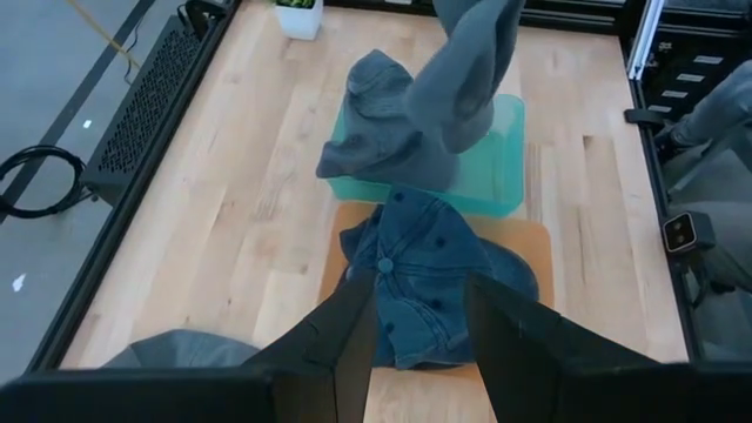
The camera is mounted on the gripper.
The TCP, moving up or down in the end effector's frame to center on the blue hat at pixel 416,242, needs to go 108 mm down.
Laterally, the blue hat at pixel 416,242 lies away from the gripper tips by 28 mm right.
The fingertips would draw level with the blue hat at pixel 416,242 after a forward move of 270 mm.
